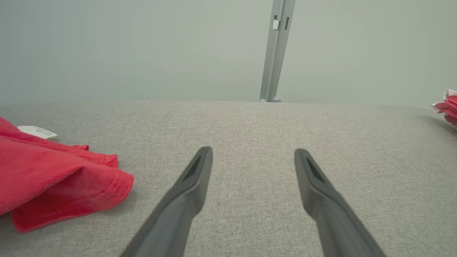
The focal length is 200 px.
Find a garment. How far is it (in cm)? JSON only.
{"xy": [50, 182], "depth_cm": 12.9}
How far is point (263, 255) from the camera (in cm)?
15.5
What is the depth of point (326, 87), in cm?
75.6
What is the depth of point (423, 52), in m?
0.740
